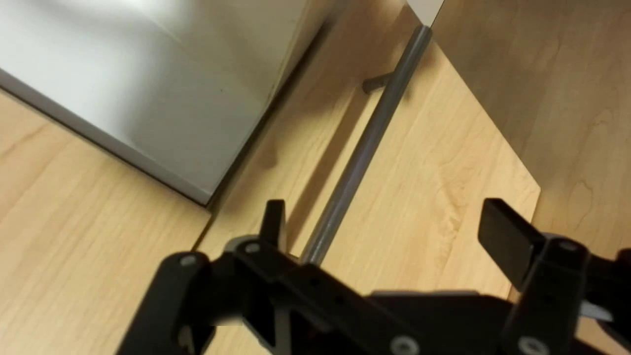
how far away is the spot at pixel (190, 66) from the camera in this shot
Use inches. 7 inches.
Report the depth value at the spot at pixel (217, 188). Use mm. 210 millimeters.
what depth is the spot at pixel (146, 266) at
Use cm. 17 centimeters.
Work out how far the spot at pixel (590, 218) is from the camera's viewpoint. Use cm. 35 centimeters.
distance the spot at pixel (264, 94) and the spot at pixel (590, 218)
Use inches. 14 inches.
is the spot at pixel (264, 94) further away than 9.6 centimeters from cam Yep.
